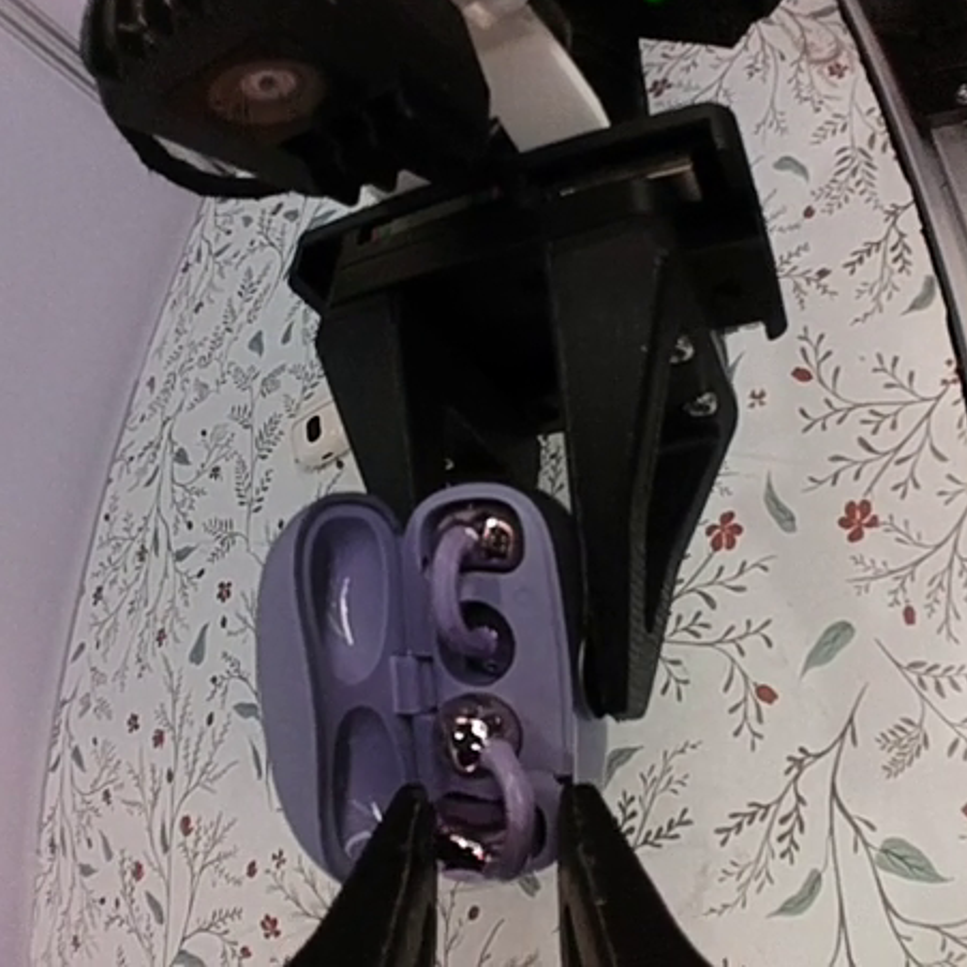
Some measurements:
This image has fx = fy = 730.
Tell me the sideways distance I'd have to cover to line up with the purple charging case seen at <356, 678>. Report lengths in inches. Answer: For the purple charging case seen at <356, 678>: 0.8 inches left.
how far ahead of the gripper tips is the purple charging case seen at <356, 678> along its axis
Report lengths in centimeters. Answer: 1.8 centimeters ahead.
